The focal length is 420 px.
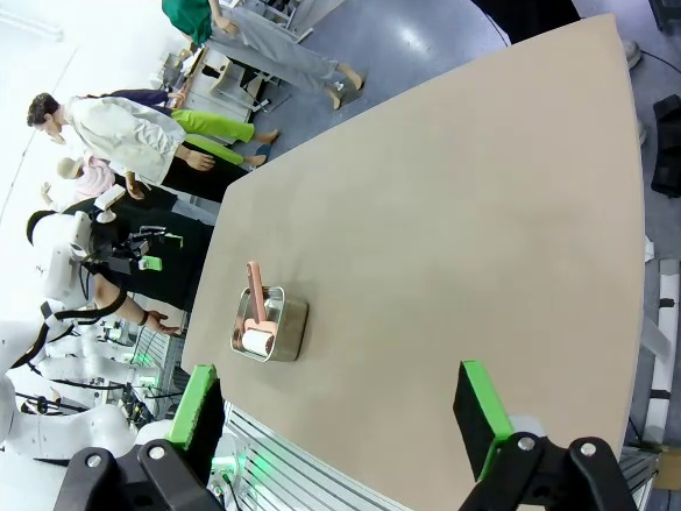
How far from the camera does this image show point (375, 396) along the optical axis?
20.21 inches

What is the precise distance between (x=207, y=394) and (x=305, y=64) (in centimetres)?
269.1

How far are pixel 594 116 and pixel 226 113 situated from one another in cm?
456.4

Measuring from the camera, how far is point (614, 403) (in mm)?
284

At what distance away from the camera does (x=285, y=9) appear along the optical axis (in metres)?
4.399

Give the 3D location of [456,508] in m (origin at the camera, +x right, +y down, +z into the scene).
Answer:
(0.119, 0.258, 0.366)

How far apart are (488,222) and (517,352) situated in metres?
0.153

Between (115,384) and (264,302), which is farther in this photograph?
(115,384)

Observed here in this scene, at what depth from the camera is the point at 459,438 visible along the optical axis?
15.64 inches

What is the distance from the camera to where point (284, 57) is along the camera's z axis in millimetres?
2414

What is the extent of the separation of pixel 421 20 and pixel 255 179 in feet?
5.953

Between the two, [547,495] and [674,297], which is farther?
[674,297]

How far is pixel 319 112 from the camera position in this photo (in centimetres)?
312.4

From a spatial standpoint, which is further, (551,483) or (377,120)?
(377,120)

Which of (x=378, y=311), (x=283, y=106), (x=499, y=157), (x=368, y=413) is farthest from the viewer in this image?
(x=283, y=106)

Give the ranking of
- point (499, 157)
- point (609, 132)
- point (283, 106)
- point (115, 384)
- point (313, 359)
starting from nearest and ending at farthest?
point (609, 132), point (499, 157), point (313, 359), point (115, 384), point (283, 106)

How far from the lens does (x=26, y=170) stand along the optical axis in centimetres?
352.5

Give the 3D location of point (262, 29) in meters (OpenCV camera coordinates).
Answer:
(-0.469, -1.350, 2.246)

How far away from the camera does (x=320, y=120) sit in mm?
3053

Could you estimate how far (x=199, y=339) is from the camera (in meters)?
1.099

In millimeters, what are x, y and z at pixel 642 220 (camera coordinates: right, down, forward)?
(270, -33, 310)

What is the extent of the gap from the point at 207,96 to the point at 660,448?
4.757 metres

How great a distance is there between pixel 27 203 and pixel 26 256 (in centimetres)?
55.9
